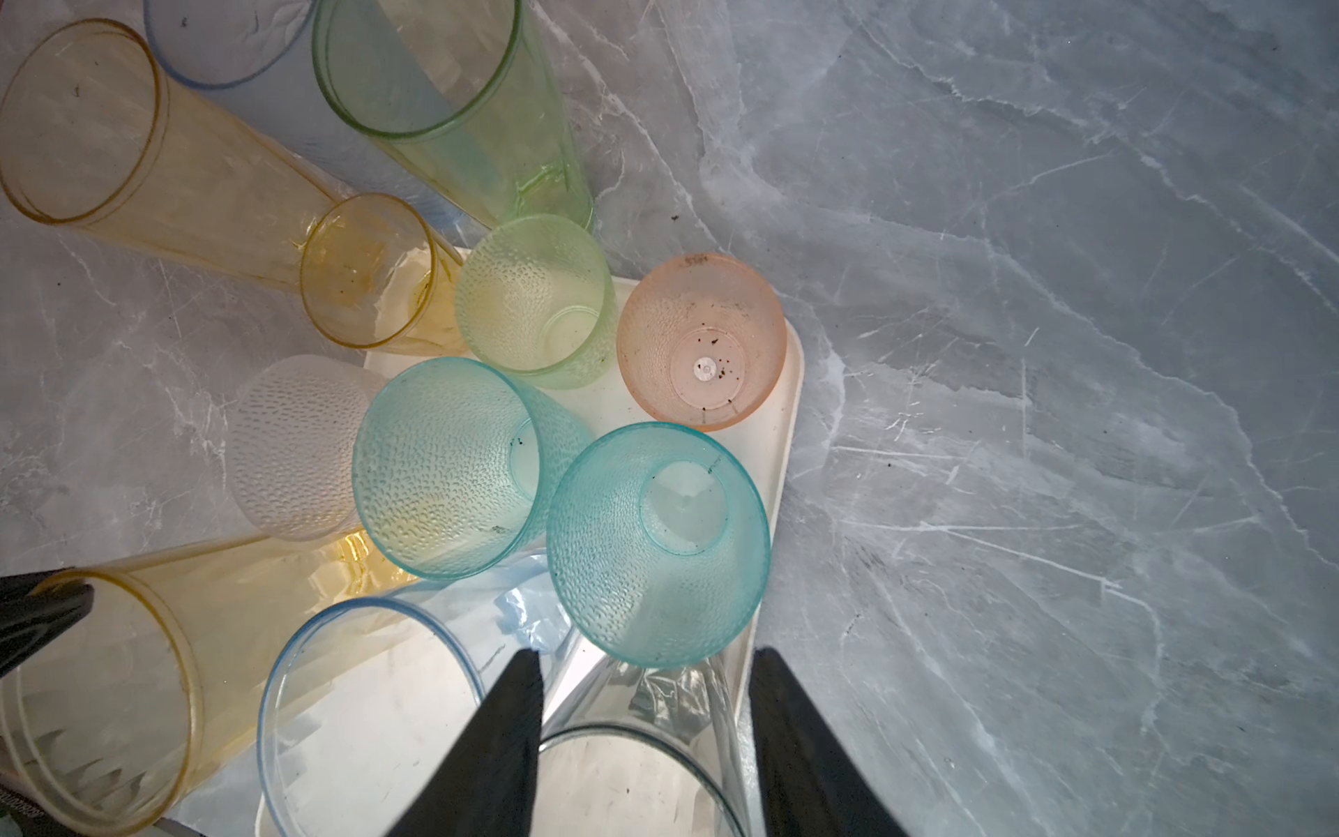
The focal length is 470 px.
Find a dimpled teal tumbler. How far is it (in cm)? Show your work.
Position in the image: (657, 518)
Opposite edges: (549, 556), (769, 533)
Size in the image = √((769 − 549)² + (556 − 533)²) = 221 px
Physical size ≈ 7.7 cm
Distance from the camera = focal length × physical size ÷ size in the image = 470 × 7.7 ÷ 221 = 16.4 cm
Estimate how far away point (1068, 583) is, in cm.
24.7
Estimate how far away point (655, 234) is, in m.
0.298
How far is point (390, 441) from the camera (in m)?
0.183
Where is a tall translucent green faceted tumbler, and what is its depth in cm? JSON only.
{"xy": [457, 129], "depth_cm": 17.0}
